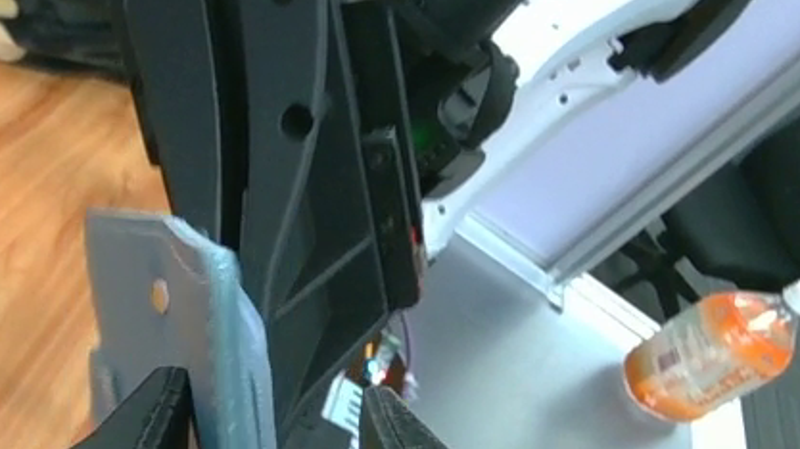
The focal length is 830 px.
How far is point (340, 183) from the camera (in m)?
0.215
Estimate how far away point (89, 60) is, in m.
0.727
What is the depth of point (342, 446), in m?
0.669
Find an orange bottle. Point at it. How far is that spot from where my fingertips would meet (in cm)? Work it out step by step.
Where the fingertips would meet: pixel (281, 388), depth ≈ 14.9 cm
Orange bottle: pixel (720, 352), depth ≈ 82.6 cm
Forward = object depth − fingertip depth = 82.6 − 14.9 = 67.7 cm
Right of the fingertips ≈ 43.7 cm
Down from the fingertips ≈ 4.9 cm
Total distance = √(forward² + right² + down²) = √(67.7² + 43.7² + 4.9²) = 80.7 cm
